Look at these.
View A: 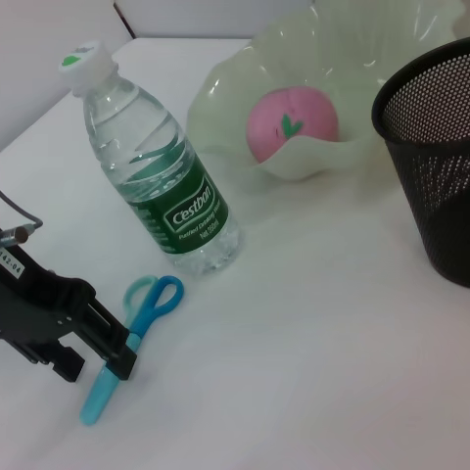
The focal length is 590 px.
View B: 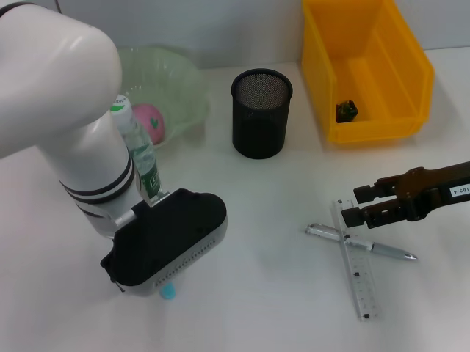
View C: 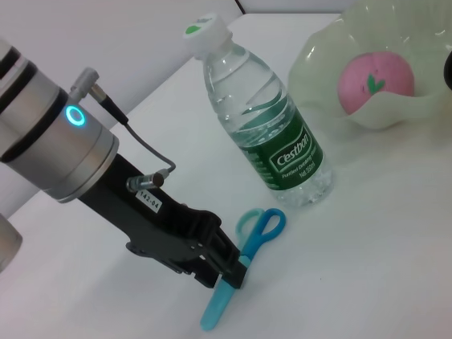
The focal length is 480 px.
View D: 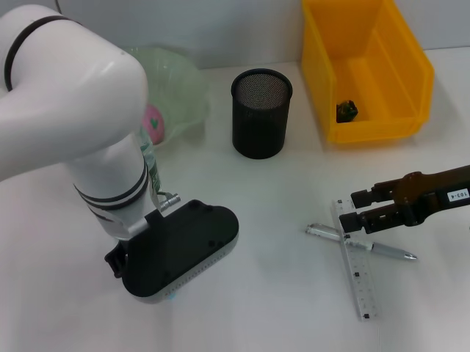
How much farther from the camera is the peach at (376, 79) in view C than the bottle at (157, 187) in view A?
0.059m
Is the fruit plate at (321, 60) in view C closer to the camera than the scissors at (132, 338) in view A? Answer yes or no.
no
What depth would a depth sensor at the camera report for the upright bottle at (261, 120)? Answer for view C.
about 0.361m
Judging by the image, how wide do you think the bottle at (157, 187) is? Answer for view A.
about 0.055m
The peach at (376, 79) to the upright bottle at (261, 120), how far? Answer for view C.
about 0.130m
